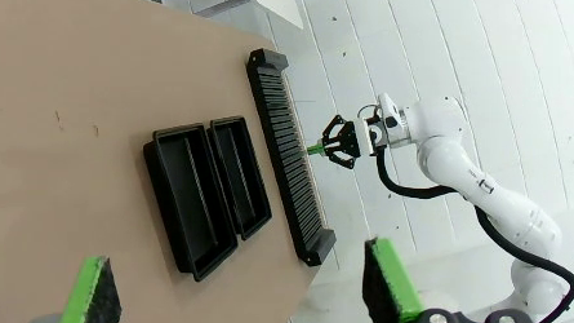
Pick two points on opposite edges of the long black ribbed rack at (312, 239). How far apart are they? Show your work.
Actual size ≈ 48.0 cm
Edge pixels: (262, 49), (320, 263)
Size in pixels = √((320 − 262)² + (263 − 49)²) = 222 px
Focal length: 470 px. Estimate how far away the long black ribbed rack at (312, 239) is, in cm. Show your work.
Depth = focal length × actual size ÷ size in pixels = 470 × 48.0 ÷ 222 = 101.6 cm
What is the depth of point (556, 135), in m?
1.708
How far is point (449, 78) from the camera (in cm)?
189.1
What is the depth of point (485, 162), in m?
1.839
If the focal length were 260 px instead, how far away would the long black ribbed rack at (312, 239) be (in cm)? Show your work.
Depth = focal length × actual size ÷ size in pixels = 260 × 48.0 ÷ 222 = 56.2 cm
